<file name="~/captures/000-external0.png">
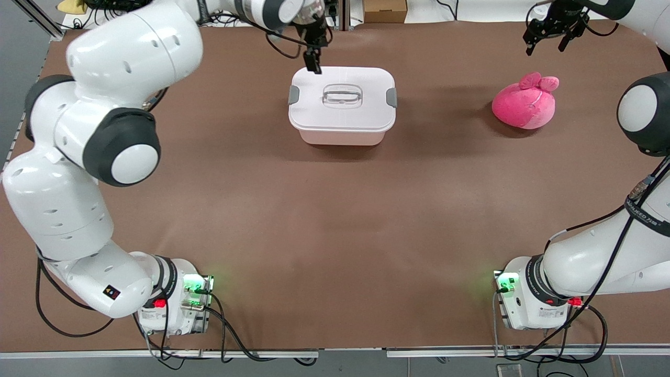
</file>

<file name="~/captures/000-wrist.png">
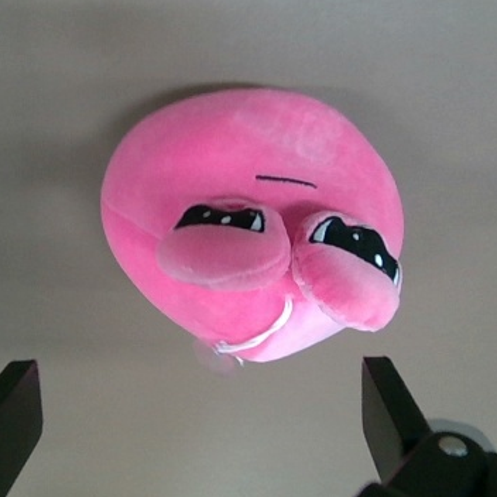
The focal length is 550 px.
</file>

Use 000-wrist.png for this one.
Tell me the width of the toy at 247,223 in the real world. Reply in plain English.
Probably around 6.7 inches.
